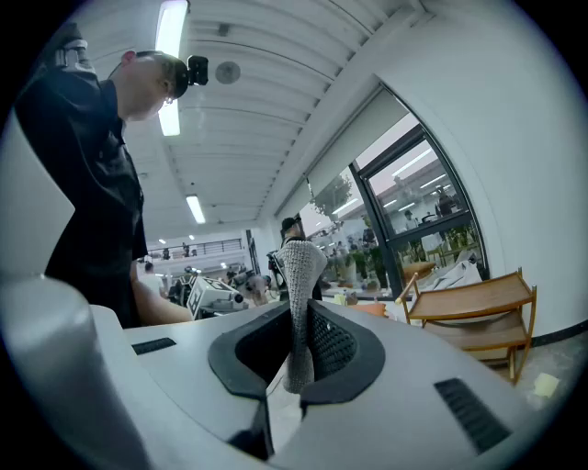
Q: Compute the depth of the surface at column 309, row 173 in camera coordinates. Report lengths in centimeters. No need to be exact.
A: Roughly 222 centimeters.
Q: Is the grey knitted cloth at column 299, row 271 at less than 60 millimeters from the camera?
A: No.
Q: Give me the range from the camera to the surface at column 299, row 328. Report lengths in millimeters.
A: I'd say 89 millimeters.
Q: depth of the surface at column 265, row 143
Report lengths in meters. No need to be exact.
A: About 1.83 meters from the camera.
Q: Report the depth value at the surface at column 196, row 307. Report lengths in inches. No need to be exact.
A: Roughly 7 inches.
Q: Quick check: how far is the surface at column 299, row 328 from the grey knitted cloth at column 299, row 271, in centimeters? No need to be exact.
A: approx 4 centimeters
